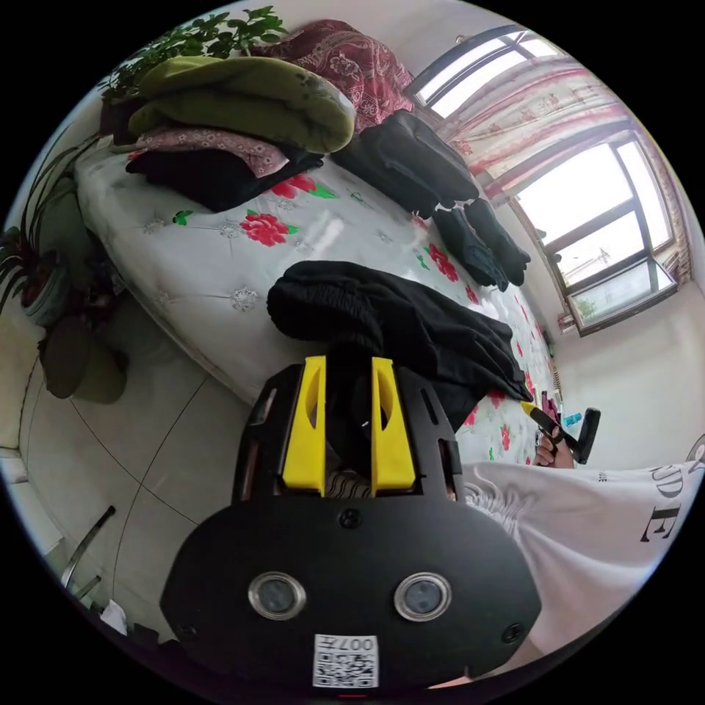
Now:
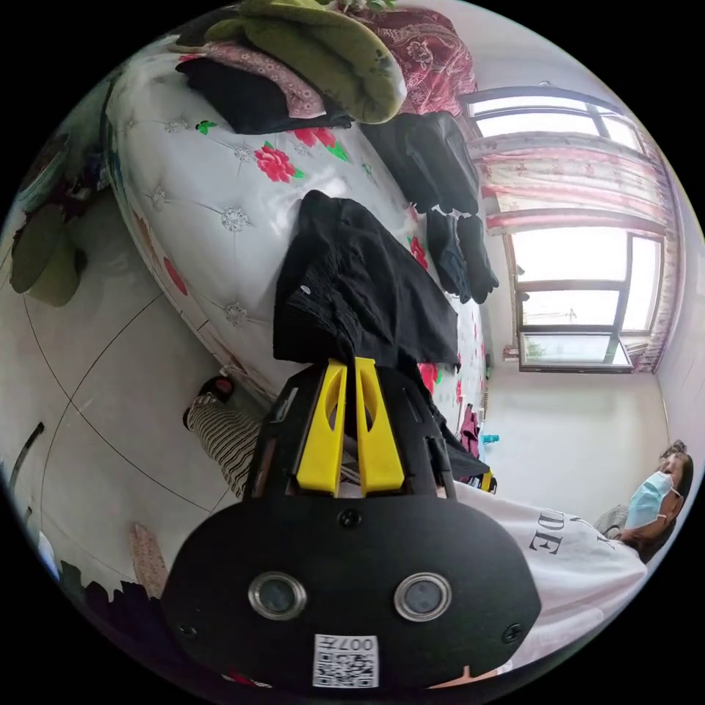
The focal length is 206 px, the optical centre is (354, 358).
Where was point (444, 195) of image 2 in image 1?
[440, 191]
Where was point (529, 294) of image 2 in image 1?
[559, 254]
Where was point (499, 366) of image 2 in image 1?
[559, 340]
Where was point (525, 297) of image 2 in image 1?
[557, 258]
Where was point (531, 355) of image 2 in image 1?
[585, 315]
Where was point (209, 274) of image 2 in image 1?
[238, 360]
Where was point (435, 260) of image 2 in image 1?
[460, 259]
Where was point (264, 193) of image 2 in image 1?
[265, 262]
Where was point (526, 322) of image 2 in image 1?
[568, 282]
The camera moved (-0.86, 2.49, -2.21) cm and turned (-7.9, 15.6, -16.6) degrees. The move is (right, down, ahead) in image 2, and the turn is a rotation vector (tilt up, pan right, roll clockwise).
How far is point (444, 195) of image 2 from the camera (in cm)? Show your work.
In image 1: (440, 191)
Lens distortion: too large to triangulate
Estimated depth ~ 49.9 cm
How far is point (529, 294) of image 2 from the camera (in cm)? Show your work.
In image 1: (559, 254)
Lens distortion: too large to triangulate
Estimated depth ~ 172.7 cm
